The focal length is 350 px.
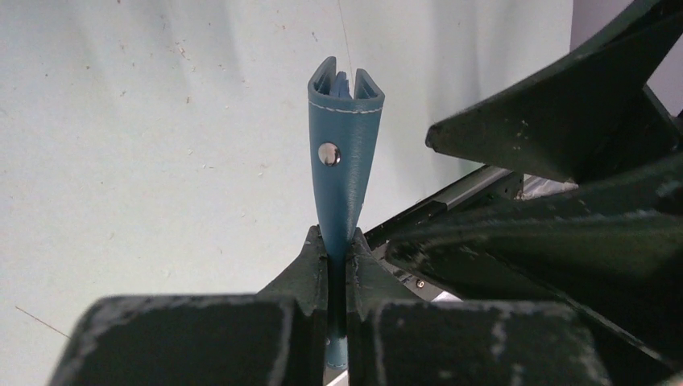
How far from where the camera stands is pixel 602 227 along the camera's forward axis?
0.081 m

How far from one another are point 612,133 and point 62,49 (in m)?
0.274

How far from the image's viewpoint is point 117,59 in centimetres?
19.5

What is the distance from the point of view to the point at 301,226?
0.297 meters

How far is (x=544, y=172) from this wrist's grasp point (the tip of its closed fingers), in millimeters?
110

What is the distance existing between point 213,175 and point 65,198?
0.083m

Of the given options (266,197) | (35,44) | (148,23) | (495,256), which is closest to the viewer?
(495,256)

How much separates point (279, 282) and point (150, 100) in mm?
176

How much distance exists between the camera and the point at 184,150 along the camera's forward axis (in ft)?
0.745

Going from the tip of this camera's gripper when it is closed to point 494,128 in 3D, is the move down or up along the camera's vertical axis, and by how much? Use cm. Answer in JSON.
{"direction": "up", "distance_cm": 5.1}

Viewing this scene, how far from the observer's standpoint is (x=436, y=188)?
15.74 inches

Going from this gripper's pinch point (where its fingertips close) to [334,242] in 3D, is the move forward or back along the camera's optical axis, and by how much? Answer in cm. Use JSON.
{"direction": "back", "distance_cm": 4.2}

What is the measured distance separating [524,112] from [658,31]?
2.03 inches

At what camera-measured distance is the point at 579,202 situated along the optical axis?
0.087m

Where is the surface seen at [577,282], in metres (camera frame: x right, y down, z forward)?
(0.064, 0.024, 0.094)

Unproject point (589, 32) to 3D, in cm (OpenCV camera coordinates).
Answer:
(38.2, -25.1, 53.4)

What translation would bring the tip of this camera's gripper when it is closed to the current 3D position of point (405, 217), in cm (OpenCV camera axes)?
(6.8, 0.7, 22.9)

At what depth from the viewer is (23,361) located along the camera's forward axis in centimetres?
19.9

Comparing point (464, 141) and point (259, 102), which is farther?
point (259, 102)

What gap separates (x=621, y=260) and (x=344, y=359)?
8.2cm

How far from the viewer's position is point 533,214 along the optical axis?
0.093 meters

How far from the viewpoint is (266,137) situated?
10.24 inches

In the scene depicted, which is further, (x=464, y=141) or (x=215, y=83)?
(x=215, y=83)

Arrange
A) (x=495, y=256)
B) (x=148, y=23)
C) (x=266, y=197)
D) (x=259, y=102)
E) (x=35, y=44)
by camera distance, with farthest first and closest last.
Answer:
(x=266, y=197), (x=259, y=102), (x=148, y=23), (x=35, y=44), (x=495, y=256)

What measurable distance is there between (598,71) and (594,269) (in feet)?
0.317

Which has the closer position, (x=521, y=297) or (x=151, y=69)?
(x=521, y=297)

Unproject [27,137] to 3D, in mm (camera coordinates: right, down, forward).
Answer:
(-165, -29, 179)
